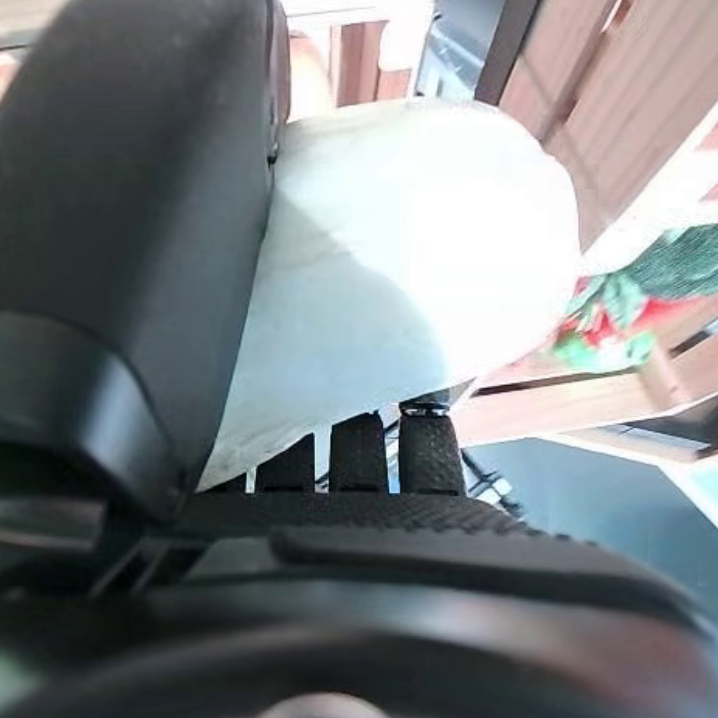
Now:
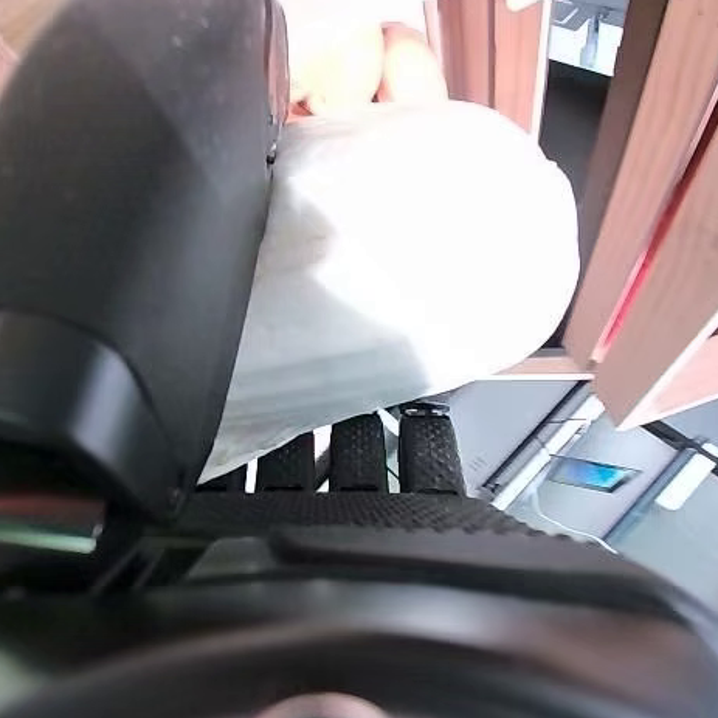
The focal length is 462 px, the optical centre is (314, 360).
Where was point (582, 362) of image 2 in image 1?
hidden
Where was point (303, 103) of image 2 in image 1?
hidden
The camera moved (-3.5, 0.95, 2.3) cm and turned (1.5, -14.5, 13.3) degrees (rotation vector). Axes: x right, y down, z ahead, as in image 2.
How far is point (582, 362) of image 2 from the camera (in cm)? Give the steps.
In image 1: hidden, so can't triangulate
Depth: about 50.2 cm
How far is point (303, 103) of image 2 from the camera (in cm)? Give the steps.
In image 1: hidden, so can't triangulate
Depth: about 30.6 cm
